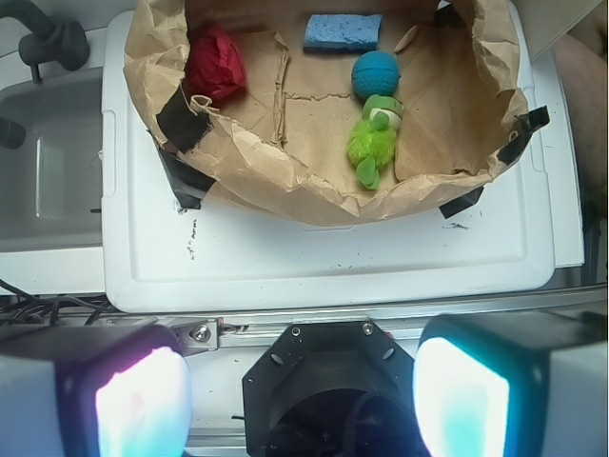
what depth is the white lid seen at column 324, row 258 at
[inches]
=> It's 10.9 inches away.
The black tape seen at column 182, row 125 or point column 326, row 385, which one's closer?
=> That would be the black tape seen at column 182, row 125.
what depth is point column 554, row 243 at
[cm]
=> I'd estimate 27.2 centimeters.
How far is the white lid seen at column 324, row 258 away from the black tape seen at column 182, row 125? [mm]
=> Straight line: 163 millimeters.
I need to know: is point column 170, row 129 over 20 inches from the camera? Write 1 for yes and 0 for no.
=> 0
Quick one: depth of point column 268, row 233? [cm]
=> Around 28.0 centimeters.
